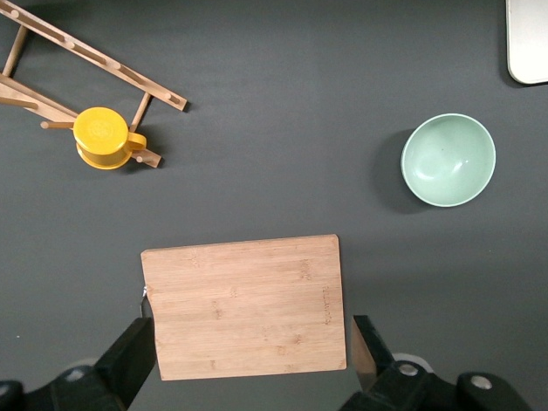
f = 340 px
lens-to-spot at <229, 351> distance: 582 mm.
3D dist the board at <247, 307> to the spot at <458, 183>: 393 mm.
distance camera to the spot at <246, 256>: 558 mm.
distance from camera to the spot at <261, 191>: 558 mm.
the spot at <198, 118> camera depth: 546 mm.
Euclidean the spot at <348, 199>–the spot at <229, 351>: 331 mm.
